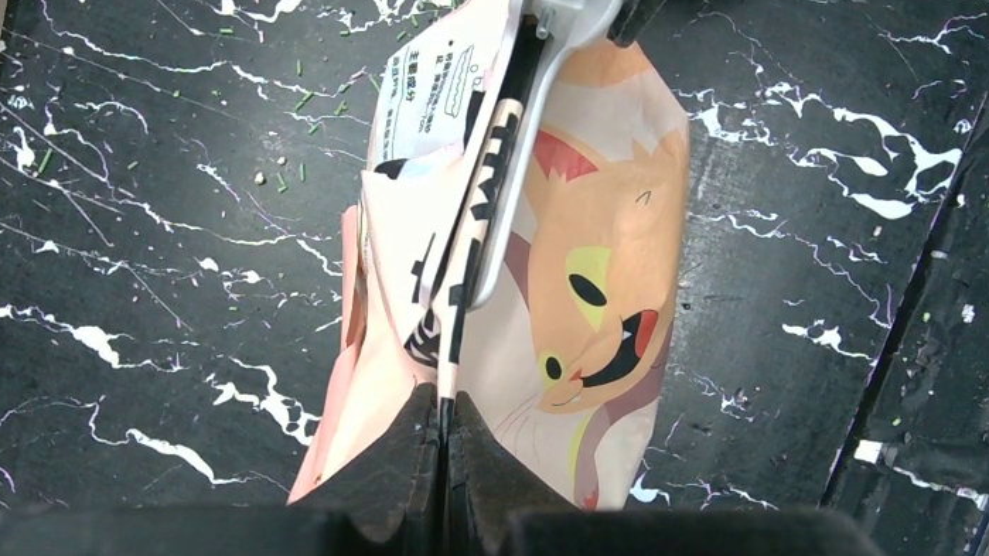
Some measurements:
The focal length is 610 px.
### Is the gripper going to be short of the white clip even after moving 2 centimetres in the direction it points? Return a boolean.
True

### Could you work out how far sideways the hand has to go to line up with the white clip? No need to be exact. Spell it out.
Right by three centimetres

